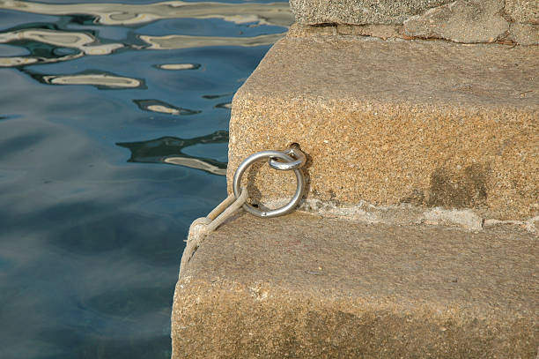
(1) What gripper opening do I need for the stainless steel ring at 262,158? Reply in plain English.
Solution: Around 0.12 metres, I'd say.
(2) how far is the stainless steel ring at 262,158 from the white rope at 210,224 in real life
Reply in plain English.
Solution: Somewhere around 0.14 metres.
